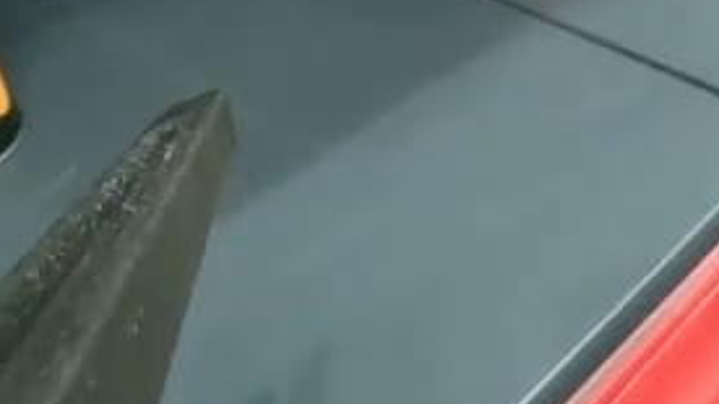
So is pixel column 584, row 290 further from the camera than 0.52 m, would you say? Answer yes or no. No.
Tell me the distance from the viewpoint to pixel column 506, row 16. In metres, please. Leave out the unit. 0.355
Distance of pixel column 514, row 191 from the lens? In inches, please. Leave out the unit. 10.9
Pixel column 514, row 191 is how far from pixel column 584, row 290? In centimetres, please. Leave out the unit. 4.8
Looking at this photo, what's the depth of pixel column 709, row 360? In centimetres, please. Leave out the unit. 24.8
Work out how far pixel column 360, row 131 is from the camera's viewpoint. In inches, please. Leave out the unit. 12.3
